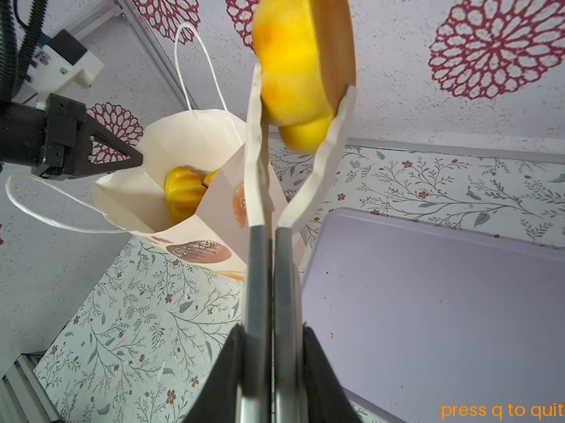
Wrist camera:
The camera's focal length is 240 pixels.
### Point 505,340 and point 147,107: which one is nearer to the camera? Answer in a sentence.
Between point 505,340 and point 147,107, the one that comes first in depth is point 505,340.

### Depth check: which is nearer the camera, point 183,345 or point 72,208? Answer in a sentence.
When point 183,345 and point 72,208 are compared by distance to the camera, the closer is point 183,345.

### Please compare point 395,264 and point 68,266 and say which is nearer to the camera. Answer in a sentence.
Between point 68,266 and point 395,264, the nearer to the camera turns out to be point 395,264.

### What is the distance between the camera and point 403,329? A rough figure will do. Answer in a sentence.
As far as I can tell, point 403,329 is 0.35 m from the camera.

